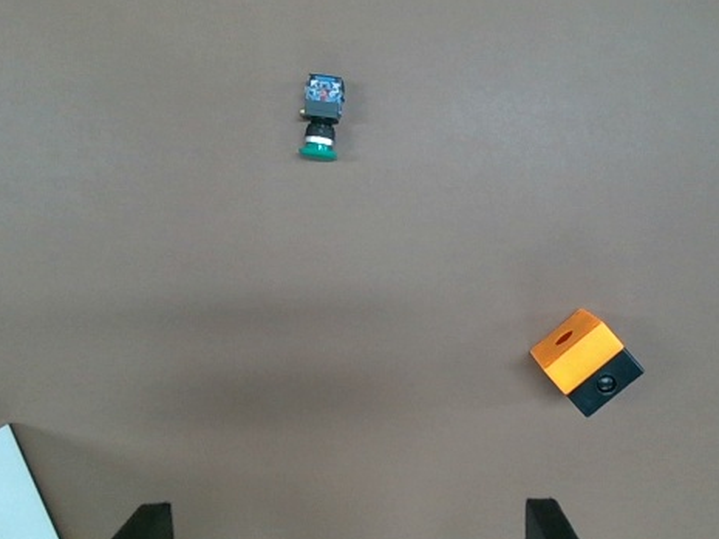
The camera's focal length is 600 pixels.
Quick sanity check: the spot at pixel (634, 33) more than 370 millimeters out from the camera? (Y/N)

Y.

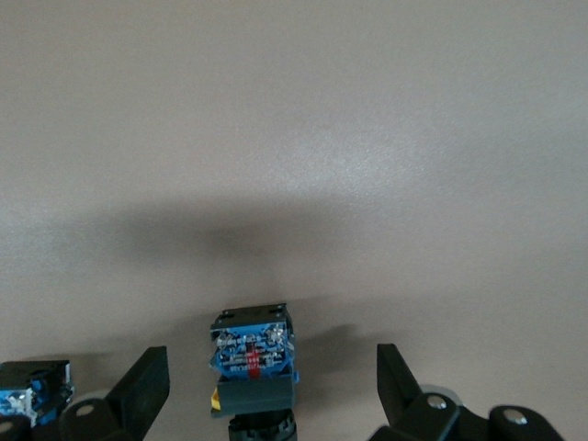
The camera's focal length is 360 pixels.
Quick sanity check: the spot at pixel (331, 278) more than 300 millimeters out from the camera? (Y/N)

N.

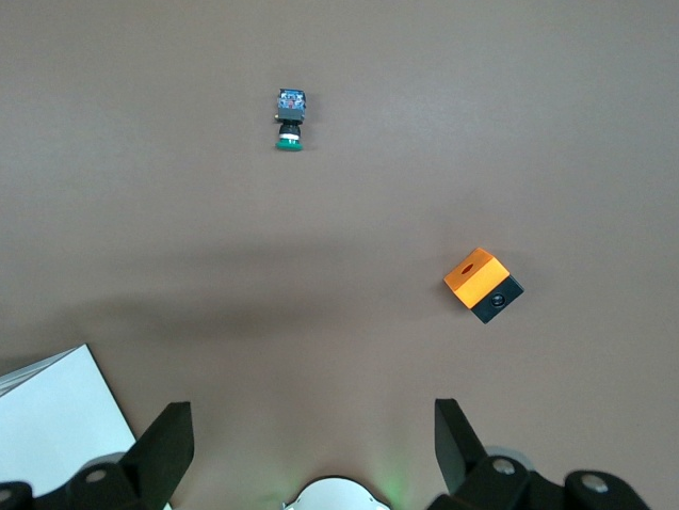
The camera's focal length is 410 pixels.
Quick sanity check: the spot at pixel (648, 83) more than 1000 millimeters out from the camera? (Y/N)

N.

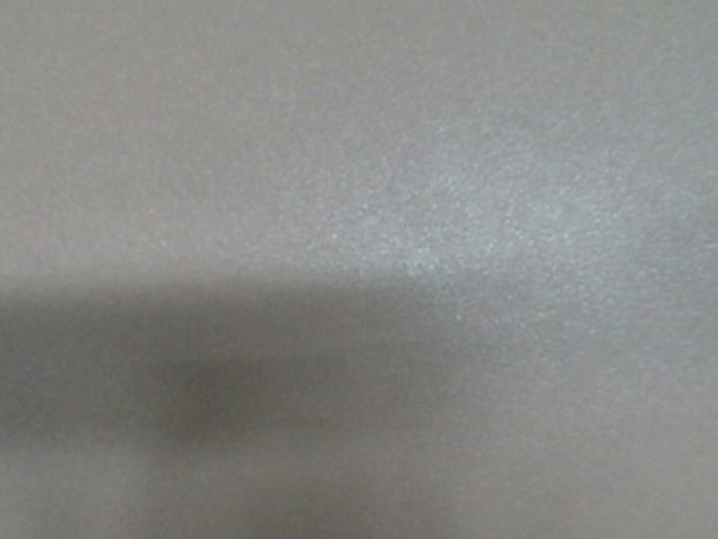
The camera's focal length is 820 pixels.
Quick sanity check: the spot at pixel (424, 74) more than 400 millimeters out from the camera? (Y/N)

N.

